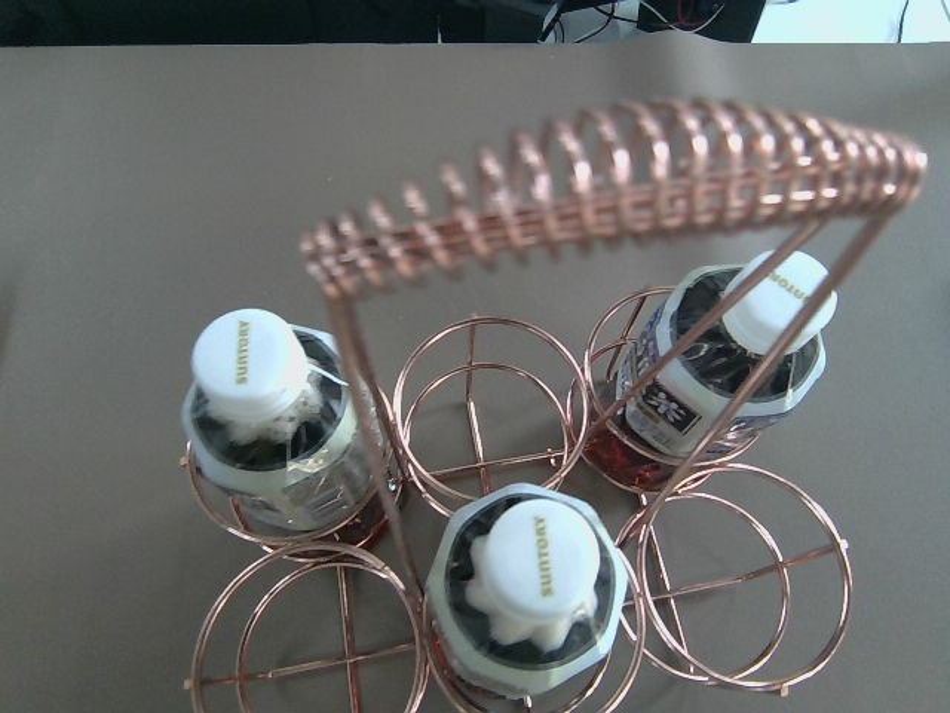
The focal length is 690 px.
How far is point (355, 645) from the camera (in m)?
0.366
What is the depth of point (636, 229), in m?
0.097
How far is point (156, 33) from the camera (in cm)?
56.5
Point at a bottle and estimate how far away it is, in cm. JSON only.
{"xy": [526, 585], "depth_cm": 17.7}
